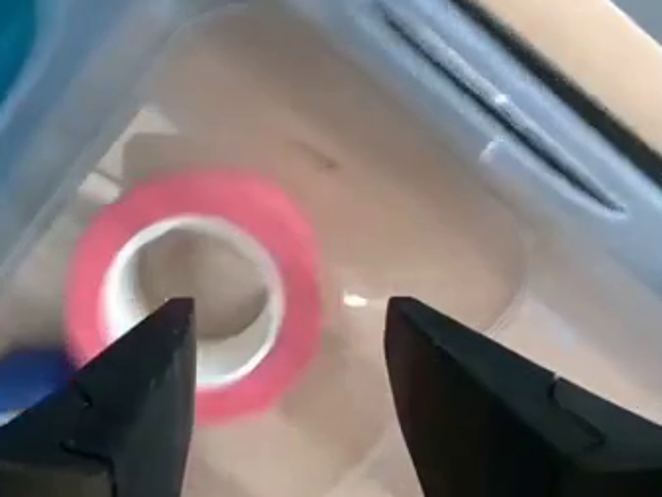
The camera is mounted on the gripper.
Q1. The blue tape roll at pixel (24, 376) doesn't move. Which way, right or left, does the pink tape roll at pixel (220, 203) need to travel in the image to reach it? Answer in JSON.
A1. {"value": "left"}

Q2. fingertips past the blue tape roll at pixel (24, 376) after moving the gripper 10 centimetres forward? Answer in JSON.
A2. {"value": true}

Q3. If the gripper has to avoid the blue tape roll at pixel (24, 376), which way should it move vertically in the image, up or down? Answer in JSON.
A3. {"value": "up"}

Q4. For reaching the pink tape roll at pixel (220, 203), does the blue tape roll at pixel (24, 376) go up or down in the picture? Answer in JSON.
A4. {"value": "up"}

